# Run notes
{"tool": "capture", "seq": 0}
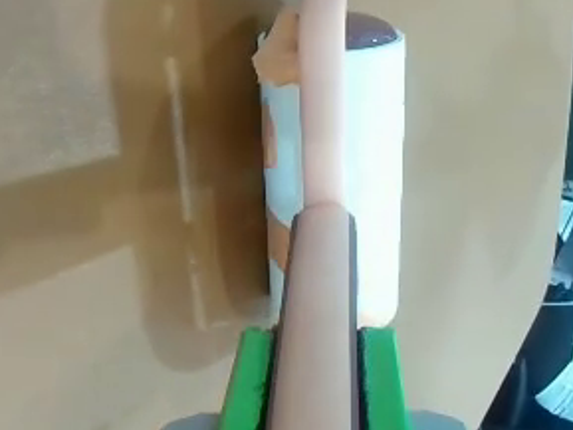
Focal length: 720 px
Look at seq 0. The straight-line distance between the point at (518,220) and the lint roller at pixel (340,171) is 440 mm.
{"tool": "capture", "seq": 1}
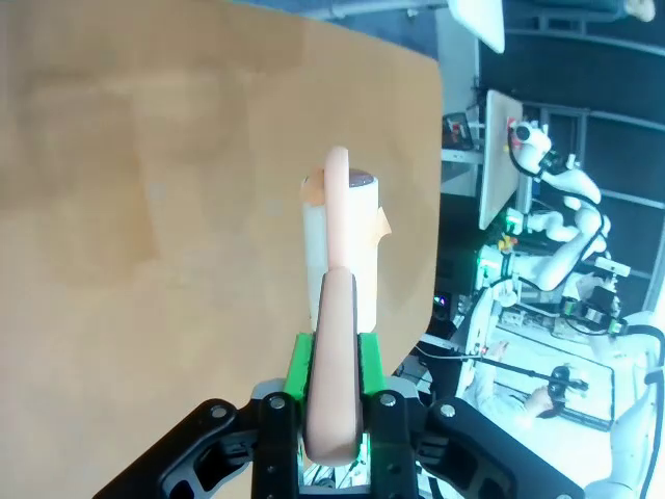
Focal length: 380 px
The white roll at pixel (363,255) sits 192 mm from the camera.
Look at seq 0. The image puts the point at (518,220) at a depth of 571 mm.
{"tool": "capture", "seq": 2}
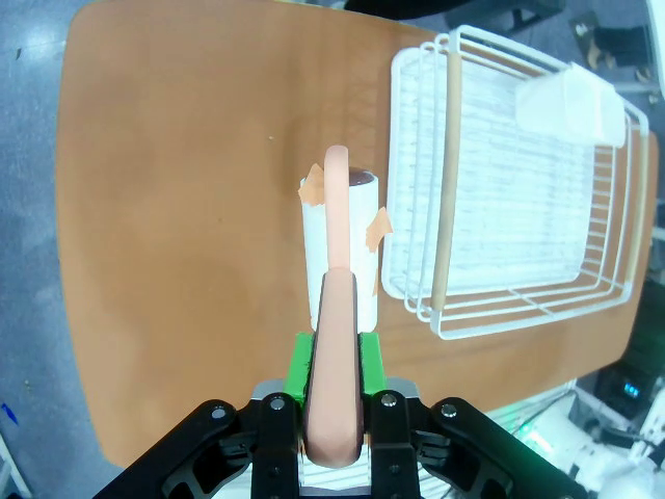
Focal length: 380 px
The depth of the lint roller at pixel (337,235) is 161 mm.
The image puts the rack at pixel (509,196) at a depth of 519 mm.
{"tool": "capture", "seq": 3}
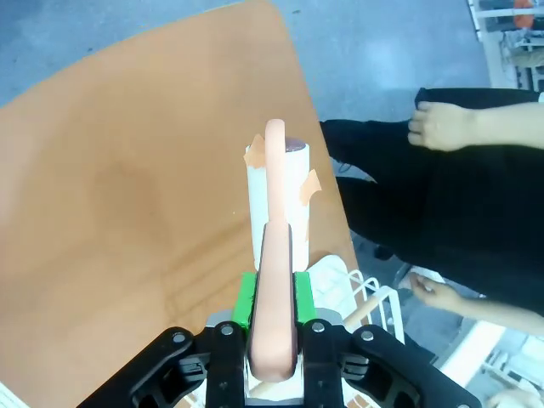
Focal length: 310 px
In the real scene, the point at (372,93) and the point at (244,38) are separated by 1432 mm, point to point.
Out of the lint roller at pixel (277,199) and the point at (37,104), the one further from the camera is the point at (37,104).
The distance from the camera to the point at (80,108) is 271 mm.
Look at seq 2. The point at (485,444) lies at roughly 85 mm from the camera.
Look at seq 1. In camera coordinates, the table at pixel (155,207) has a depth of 252 mm.
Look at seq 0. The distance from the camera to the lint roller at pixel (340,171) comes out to 169 mm.
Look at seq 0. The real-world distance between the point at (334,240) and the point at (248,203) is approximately 81 mm.
